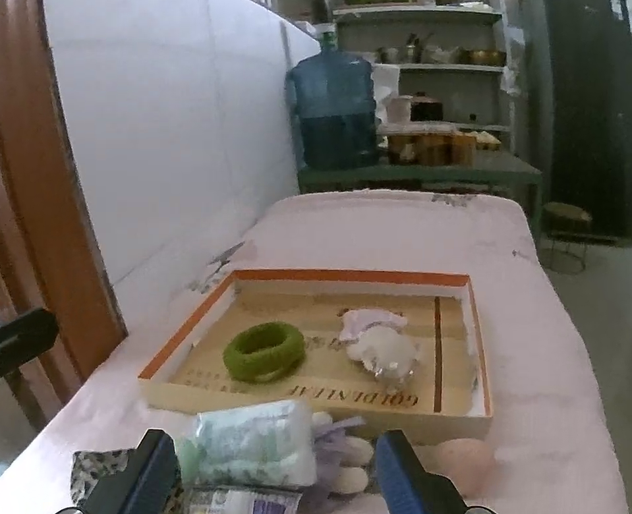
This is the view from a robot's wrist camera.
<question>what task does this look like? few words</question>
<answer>probably sorting small items into a box</answer>
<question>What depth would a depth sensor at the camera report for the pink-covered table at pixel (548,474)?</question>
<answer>Approx. 23.1 centimetres</answer>
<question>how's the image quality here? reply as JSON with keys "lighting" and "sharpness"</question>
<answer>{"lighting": "dim indoor", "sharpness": "slightly soft"}</answer>
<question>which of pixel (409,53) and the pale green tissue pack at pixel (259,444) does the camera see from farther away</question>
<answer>Pixel (409,53)</answer>
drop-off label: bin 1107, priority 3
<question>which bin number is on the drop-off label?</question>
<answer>The drop-off label says bin 1107.</answer>
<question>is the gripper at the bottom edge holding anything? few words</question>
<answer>nothing clearly gripped, jaws open</answer>
